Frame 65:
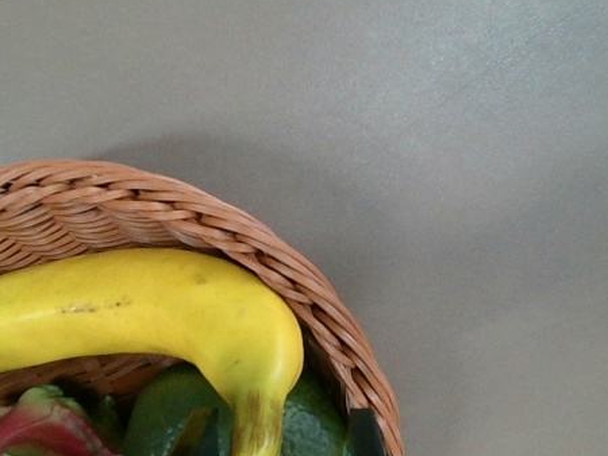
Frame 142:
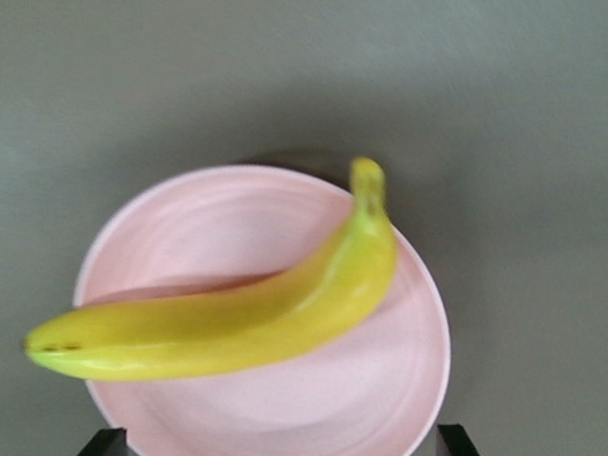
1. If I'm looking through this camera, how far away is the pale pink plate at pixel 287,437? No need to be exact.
0.31 m.
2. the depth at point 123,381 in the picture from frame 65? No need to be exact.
0.23 m.
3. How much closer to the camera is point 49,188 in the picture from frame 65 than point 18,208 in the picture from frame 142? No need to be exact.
0.13 m.
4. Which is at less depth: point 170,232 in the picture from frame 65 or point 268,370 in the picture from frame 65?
Point 268,370 in the picture from frame 65.
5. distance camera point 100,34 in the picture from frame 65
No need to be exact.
0.24 m.
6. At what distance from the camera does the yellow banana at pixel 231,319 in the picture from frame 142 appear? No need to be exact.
0.26 m.
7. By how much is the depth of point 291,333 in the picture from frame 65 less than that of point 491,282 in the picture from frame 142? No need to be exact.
0.11 m.
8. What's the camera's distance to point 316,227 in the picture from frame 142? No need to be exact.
0.27 m.
